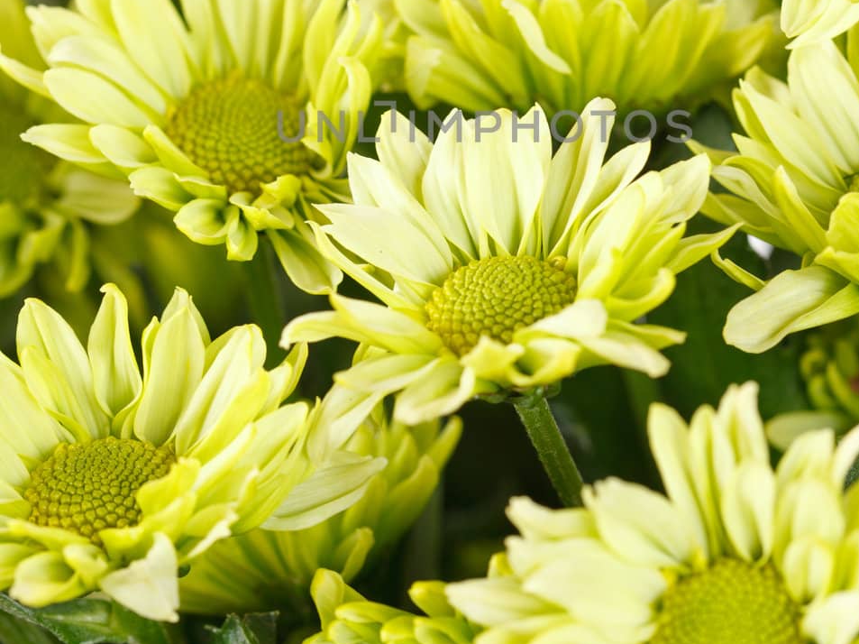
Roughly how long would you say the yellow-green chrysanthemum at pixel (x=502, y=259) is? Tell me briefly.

About 2.2 inches, I think.

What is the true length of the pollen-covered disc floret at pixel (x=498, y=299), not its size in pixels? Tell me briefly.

About 0.8 inches, I think.

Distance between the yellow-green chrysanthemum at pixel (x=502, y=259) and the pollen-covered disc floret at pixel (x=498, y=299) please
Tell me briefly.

Roughly 0.3 inches in a straight line.

